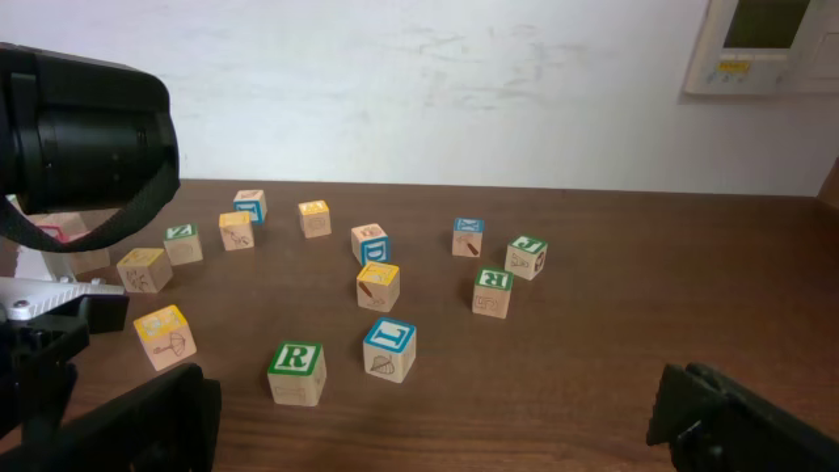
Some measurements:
[request] If the yellow block seen at (161,321) tows the green block seen at (295,358) behind it, which way is the pair heading in the image, right or left?
[reply] left
[request] If the image were flipped horizontally, which would be further left, the yellow block seen at (161,321) or the green block seen at (295,358)?
[reply] the green block
